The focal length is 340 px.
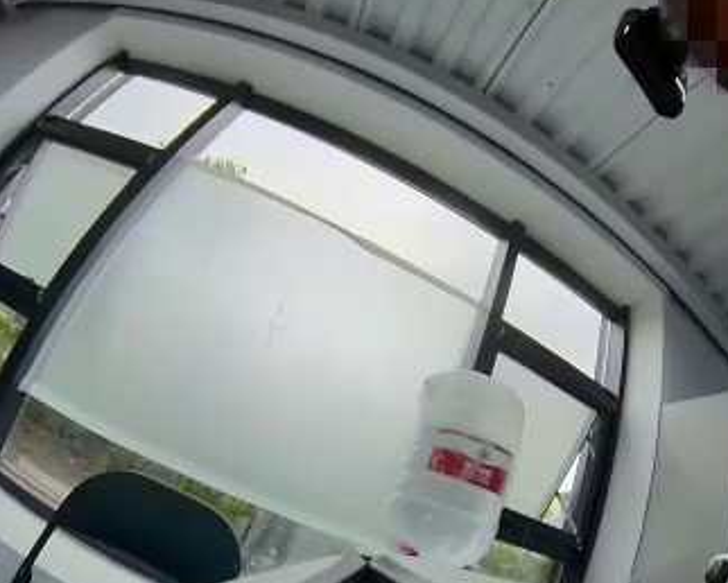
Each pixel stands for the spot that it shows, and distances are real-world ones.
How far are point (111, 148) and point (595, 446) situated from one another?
2773 mm

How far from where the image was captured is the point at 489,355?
4.557 feet

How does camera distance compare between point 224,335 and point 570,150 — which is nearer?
point 224,335

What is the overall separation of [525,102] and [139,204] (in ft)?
5.94

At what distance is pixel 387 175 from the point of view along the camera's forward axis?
1.82 metres

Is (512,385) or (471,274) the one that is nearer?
(512,385)

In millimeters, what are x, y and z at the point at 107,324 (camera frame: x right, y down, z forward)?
(-978, 77, 1141)

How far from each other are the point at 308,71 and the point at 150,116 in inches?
34.14

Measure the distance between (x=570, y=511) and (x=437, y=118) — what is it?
1995 millimetres

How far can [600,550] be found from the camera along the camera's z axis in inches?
41.59

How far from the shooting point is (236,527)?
959 millimetres

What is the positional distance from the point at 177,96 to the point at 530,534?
2.85m

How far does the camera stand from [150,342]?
1.15 metres

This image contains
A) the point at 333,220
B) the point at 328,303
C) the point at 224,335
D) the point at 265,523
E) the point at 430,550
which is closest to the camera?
the point at 430,550

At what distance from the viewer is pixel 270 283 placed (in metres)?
1.38

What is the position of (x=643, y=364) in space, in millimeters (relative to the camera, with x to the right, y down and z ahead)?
(1477, 304, 1506)

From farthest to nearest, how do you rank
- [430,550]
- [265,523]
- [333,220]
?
[333,220] > [265,523] > [430,550]

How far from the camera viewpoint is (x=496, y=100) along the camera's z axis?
65.12 inches

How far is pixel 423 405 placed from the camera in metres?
0.75

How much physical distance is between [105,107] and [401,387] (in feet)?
7.18

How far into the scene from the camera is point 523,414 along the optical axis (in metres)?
0.71

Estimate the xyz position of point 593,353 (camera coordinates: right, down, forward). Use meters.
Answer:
(1.332, 0.298, 1.767)
